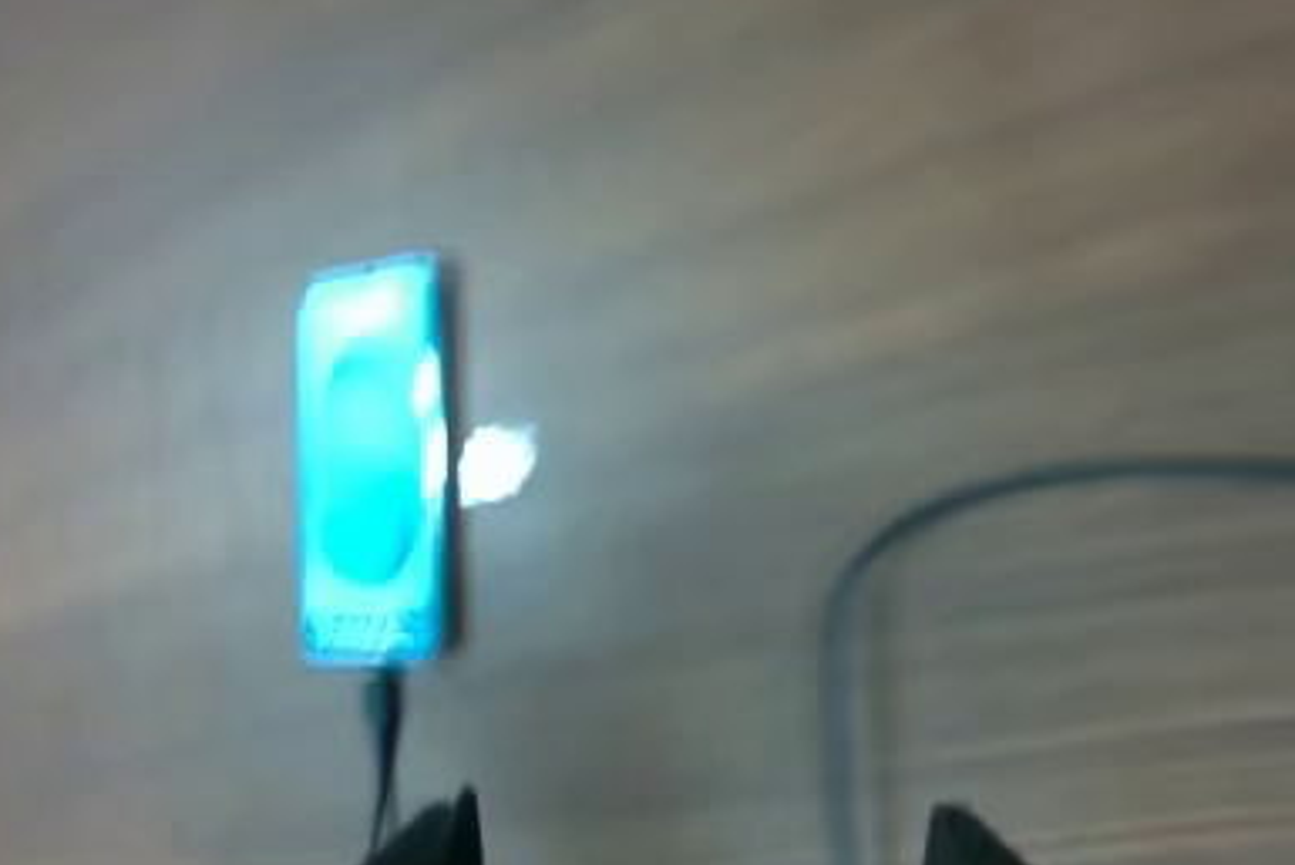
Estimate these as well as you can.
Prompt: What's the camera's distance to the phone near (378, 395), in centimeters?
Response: The camera is 40.9 cm from the phone near (378, 395).

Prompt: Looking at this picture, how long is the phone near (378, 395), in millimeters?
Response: 150 mm end to end.

